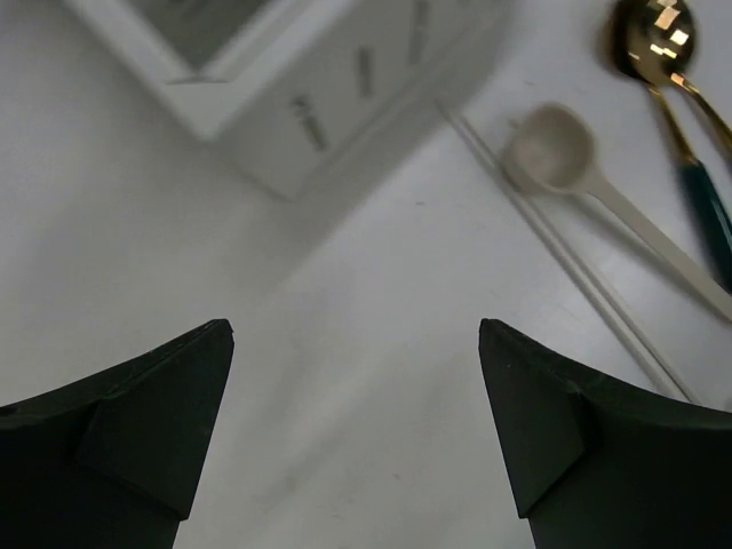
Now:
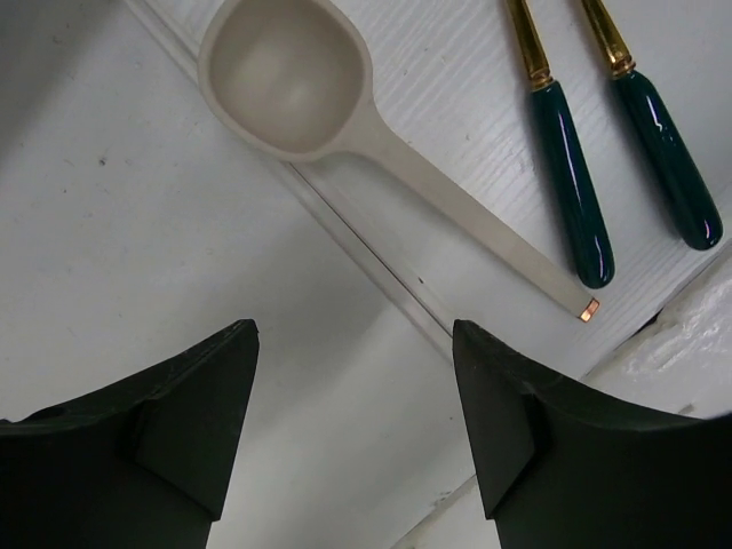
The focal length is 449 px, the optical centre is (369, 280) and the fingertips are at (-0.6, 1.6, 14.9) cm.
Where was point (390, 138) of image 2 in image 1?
[606, 186]
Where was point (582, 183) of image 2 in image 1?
out of view
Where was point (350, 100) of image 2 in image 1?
[583, 164]
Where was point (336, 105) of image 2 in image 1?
[566, 167]
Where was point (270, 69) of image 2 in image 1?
[534, 148]
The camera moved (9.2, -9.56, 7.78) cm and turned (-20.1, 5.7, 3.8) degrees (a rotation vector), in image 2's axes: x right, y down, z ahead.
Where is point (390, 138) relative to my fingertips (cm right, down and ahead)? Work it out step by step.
In image 1: (606, 186)
Lens distortion: small
With the camera's turn undone = (606, 186) rotated by (20.1, -5.7, -3.8) degrees = (570, -7)
Shift in x = 570 − 390 = 180 px
Pixels from centre = 570 − 369 = 201 px
Depth = (focal length × move right − pixels from centre × move ahead) ÷ shift = (449 × 9.2 − 201 × 7.78) ÷ 180 = (4130.8 − 1563.78) ÷ 180 = 2567.02 ÷ 180 = 14.3 cm
Right of the camera = (x − centre x) × depth ÷ focal length = (390 − 369) × 14.3 ÷ 449 = 0.7 cm
Down from the camera = (y − centre y) × depth ÷ focal length = (138 − 280) × 14.3 ÷ 449 = -4.5 cm
Offset = (right, down, depth) − fingertips = (0.7, -4.5, 14.3) − (-0.6, 1.6, 14.9) = (1.3, -6.1, -0.6) cm
Is that point where the fingertips would close? no
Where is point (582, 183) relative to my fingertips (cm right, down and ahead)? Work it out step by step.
In image 1: out of view, so can't triangulate
Estimated depth ≈ 16.3 cm
Right of the camera = (x − centre x) × depth ÷ focal length = (582 − 369) × 16.3 ÷ 449 = 7.7 cm
Down from the camera = (y − centre y) × depth ÷ focal length = (183 − 280) × 16.3 ÷ 449 = -3.5 cm
Offset = (right, down, depth) − fingertips = (7.7, -3.5, 16.3) − (-0.6, 1.6, 14.9) = (8.3, -5.1, 1.4) cm
Is that point where the fingertips would close? no
